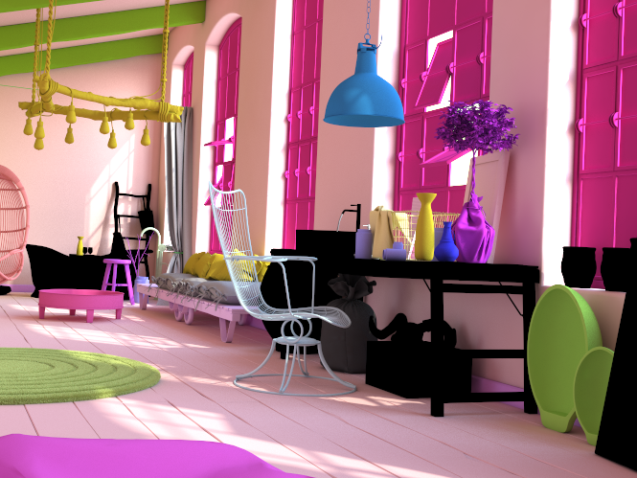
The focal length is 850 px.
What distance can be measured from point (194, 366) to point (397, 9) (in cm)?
325

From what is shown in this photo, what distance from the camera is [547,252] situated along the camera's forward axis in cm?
489

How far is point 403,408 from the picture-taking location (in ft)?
15.6

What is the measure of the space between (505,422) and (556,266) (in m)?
0.97

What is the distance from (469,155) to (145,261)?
17.0 feet

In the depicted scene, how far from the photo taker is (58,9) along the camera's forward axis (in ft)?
32.7

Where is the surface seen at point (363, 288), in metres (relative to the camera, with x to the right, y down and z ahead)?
(0.31, 0.35, 6.06)

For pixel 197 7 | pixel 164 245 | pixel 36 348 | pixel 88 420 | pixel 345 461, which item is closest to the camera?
pixel 345 461

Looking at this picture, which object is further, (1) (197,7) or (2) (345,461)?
(1) (197,7)

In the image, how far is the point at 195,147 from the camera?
37.5 ft

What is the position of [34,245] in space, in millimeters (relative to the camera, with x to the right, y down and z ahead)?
(-3856, 93, 11272)

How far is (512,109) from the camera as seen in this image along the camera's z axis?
5.16 meters

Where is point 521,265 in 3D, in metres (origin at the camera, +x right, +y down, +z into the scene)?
(1.11, 0.15, 4.77)

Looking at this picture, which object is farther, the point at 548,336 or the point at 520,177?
the point at 520,177

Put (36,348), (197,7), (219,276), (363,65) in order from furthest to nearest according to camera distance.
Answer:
(197,7), (219,276), (36,348), (363,65)

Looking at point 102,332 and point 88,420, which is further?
point 102,332

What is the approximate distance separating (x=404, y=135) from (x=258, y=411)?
3.07 meters

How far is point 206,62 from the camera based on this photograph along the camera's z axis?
11.3 metres

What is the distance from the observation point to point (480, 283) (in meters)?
5.39

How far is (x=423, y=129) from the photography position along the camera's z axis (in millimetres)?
6470

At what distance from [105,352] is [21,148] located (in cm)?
709

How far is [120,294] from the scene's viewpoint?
872 centimetres

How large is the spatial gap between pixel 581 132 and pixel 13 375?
138 inches
